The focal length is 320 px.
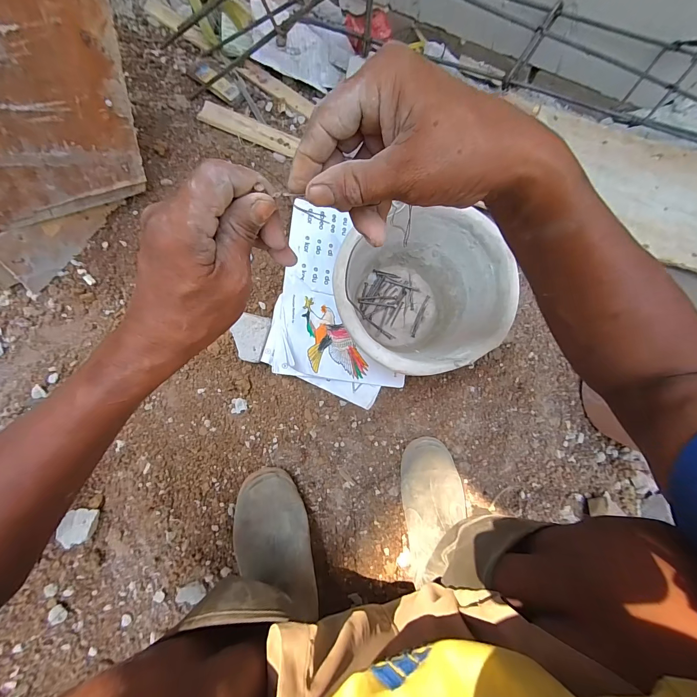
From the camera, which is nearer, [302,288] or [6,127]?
[6,127]

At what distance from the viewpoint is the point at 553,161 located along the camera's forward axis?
169 mm

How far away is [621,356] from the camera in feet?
0.792

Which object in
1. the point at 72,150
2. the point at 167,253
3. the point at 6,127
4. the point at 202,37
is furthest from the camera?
the point at 202,37

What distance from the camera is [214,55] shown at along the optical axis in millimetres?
581

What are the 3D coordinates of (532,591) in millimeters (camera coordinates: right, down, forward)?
(137, 181, 237)

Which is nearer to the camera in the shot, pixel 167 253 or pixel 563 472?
pixel 167 253

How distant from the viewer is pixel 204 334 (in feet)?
0.670

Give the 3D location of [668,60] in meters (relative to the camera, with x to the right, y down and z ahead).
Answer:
(0.562, -0.506, 0.560)

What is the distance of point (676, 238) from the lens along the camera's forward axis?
21.24 inches

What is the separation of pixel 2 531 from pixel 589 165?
852mm

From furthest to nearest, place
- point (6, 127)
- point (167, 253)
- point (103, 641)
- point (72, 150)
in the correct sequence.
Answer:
point (103, 641)
point (72, 150)
point (6, 127)
point (167, 253)

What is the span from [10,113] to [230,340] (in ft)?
1.124

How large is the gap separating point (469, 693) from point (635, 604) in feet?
0.335

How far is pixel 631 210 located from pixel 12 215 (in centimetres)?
93.1

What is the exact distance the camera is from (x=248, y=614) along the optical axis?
268mm

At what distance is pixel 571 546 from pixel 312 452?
0.383 meters

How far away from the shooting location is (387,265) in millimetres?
579

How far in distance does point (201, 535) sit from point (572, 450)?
0.678 m

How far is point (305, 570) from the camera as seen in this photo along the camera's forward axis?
18.44 inches

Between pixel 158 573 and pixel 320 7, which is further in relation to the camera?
pixel 320 7

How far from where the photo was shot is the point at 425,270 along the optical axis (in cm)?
58.4

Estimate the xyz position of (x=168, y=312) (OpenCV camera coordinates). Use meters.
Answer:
(-0.107, -0.021, 0.189)
